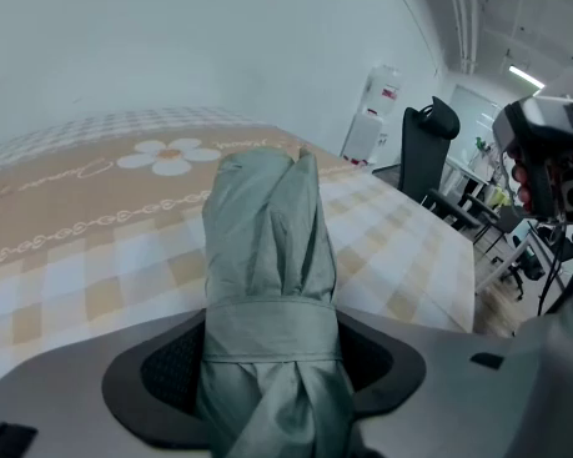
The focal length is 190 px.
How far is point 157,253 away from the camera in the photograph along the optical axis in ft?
0.47

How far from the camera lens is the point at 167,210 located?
0.609 ft

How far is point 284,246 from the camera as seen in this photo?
0.10 m

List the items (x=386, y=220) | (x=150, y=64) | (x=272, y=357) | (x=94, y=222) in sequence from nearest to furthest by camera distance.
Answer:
1. (x=272, y=357)
2. (x=94, y=222)
3. (x=386, y=220)
4. (x=150, y=64)

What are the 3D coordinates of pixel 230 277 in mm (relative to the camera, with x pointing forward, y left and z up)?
(95, 29, -26)

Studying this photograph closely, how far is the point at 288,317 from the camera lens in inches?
3.21

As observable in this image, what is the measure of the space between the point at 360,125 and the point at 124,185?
183.1cm

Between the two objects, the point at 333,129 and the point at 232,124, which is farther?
the point at 333,129

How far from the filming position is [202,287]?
0.14 m

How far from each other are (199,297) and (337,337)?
10.0 centimetres

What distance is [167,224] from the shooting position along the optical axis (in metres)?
0.17

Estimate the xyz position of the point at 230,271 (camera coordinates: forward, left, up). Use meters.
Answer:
(0.096, 0.029, -0.023)

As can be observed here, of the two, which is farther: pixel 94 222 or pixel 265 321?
pixel 94 222

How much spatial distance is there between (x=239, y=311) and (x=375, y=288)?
149 mm

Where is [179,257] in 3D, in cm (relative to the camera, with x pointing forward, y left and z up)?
(14.9, 9.3, -2.7)

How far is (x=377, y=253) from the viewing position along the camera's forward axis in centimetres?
22.1

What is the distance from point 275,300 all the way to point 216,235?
0.05 meters

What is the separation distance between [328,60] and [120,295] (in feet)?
4.98

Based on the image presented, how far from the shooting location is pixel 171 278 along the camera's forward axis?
13.3 cm

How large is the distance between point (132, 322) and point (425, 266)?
0.32 meters

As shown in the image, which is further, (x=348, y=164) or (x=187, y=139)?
(x=348, y=164)

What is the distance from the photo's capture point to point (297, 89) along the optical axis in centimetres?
98.3

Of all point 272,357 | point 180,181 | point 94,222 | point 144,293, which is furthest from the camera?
point 180,181
